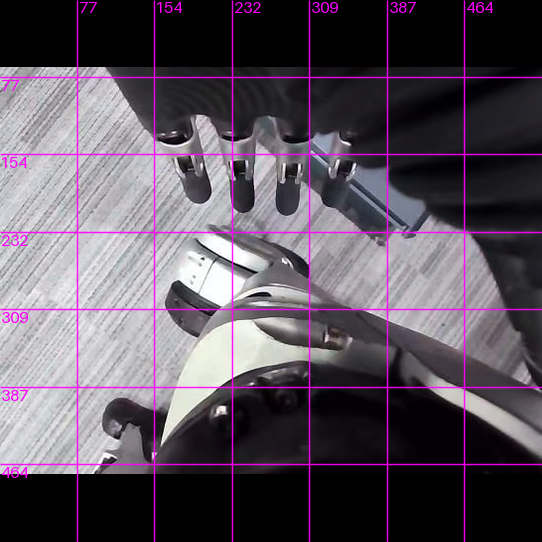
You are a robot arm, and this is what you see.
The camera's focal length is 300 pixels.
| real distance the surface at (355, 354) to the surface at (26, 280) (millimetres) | 607 |
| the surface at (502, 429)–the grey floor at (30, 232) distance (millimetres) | 654 |
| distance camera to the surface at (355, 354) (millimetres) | 114 |
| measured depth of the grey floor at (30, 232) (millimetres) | 523 |
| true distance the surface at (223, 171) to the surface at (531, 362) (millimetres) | 533 |
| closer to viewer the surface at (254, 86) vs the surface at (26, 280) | surface at (254, 86) |
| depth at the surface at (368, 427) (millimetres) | 92 |
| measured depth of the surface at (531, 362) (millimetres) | 104 |
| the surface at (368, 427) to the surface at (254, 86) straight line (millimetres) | 100 |
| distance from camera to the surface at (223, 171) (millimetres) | 559 |
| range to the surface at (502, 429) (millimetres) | 84 |
